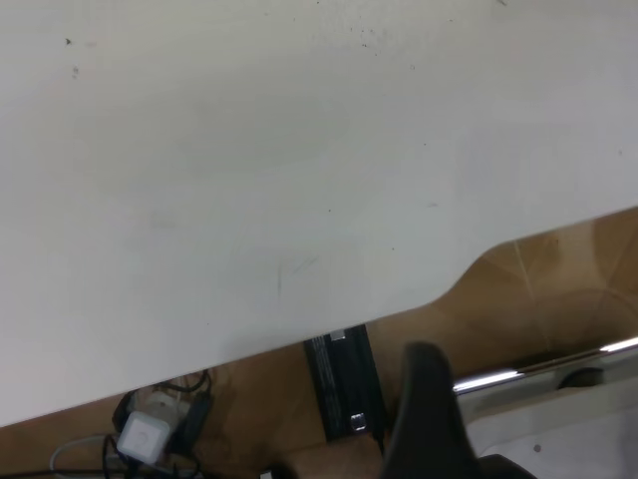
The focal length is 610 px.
the bare tabletop near 248,180 observed depth (centimetres):
39.9
the point at 176,157 observed depth (centimetres):
40.0
the point at 473,262 observed depth (centimetres):
40.0
the point at 112,363 observed depth (centimetres):
38.9
the point at 40,393 observed depth (centimetres):
38.7
the point at 60,304 observed depth (centimetres):
39.2
the point at 269,227 camera range (centimetres):
39.7
